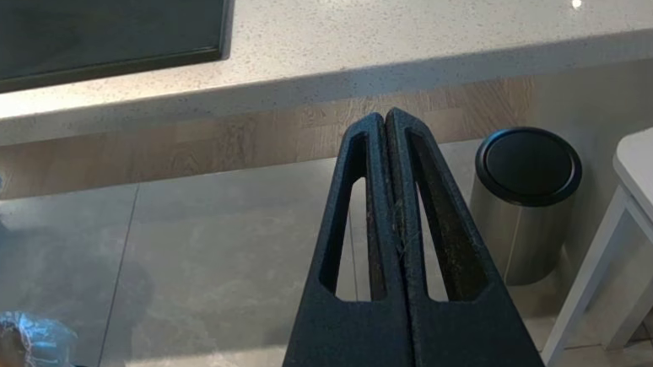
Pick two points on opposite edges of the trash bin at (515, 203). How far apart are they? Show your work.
Physical size ≈ 19.2 cm
Opposite edges: (471, 192), (568, 218)
Size in the image = sqrt((568 - 471)^2 + (218 - 192)^2) = 100 px
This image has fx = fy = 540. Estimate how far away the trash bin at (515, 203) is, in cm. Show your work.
Distance = focal length * physical size / size in the image = 540 * 19.2 / 100 = 103.7 cm
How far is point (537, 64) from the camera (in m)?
0.514
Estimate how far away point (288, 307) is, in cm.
124.2
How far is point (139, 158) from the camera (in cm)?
160.1
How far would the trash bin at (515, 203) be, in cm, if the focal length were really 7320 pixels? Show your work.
Distance = focal length * physical size / size in the image = 7320 * 19.2 / 100 = 1405.4 cm
